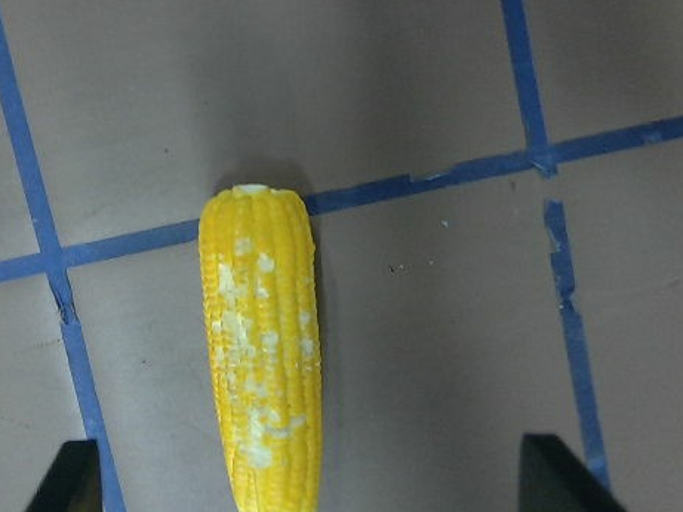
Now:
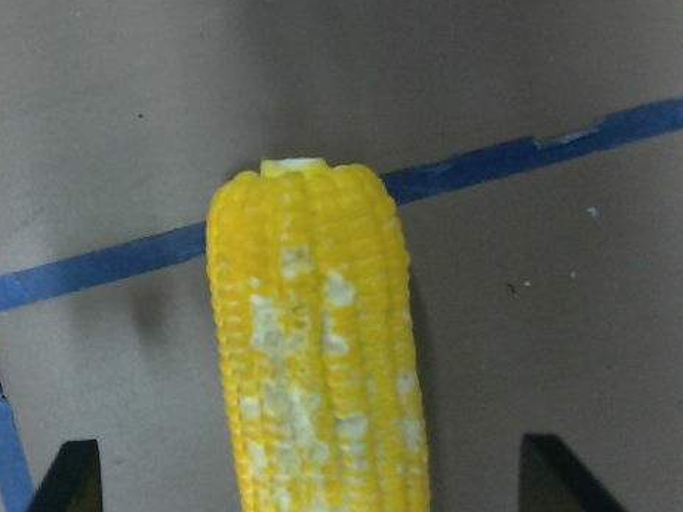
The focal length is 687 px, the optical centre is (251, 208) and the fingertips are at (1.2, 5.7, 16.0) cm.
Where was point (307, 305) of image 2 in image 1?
[247, 271]
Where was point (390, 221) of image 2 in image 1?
[299, 226]
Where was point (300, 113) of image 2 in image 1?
[263, 153]
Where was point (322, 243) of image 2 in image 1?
[257, 237]
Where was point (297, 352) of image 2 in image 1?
[240, 297]
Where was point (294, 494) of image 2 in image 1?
[237, 375]
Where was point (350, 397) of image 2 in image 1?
[269, 322]
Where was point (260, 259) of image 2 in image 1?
[223, 244]
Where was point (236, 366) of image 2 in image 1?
[210, 303]
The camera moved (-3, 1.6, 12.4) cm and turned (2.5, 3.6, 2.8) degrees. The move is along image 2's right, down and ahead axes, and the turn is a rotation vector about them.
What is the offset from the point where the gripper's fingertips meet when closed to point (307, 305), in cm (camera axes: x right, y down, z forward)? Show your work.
In image 1: (247, 271)
Lens distortion: small
Without the rotation = (247, 271) rotated by (-2.5, -3.6, -2.8) degrees = (207, 303)
Disparity in x = 207 - 307 = -100 px
Pixels from centre = 207 - 251 = -44 px
Depth = (focal length * move right - pixels from centre * move ahead) / disparity = (687 * (-3) - (-44) * 12.4) / (-100) = (-2061 - (-545.6)) / (-100) = -1515.4 / (-100) = 15.2 cm
Right of the camera = (x - centre x) * depth / focal length = (307 - 251) * 15.2 / 687 = 1.2 cm
Down from the camera = (y - centre y) * depth / focal length = (305 - 208) * 15.2 / 687 = 2.1 cm
Offset = (right, down, depth) - fingertips = (1.2, 2.1, 15.2) - (1.2, 5.7, 16.0) = (0.0, -3.6, -0.8) cm
Would closing now pinch that exact spot? no
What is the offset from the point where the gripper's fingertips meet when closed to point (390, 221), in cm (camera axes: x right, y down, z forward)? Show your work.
In image 1: (299, 226)
Lens distortion: small
Without the rotation = (299, 226) rotated by (-2.5, -3.6, -2.8) degrees = (257, 255)
Disparity in x = 257 - 390 = -133 px
Pixels from centre = 257 - 251 = 6 px
Depth = (focal length * move right - pixels from centre * move ahead) / disparity = (687 * (-3) - 6 * 12.4) / (-133) = (-2061 - 74.4) / (-133) = -2135.4 / (-133) = 16.1 cm
Right of the camera = (x - centre x) * depth / focal length = (390 - 251) * 16.1 / 687 = 3.3 cm
Down from the camera = (y - centre y) * depth / focal length = (221 - 208) * 16.1 / 687 = 0.3 cm
Offset = (right, down, depth) - fingertips = (3.3, 0.3, 16.1) - (1.2, 5.7, 16.0) = (2.1, -5.4, 0.1) cm
Would closing now pinch that exact spot? no
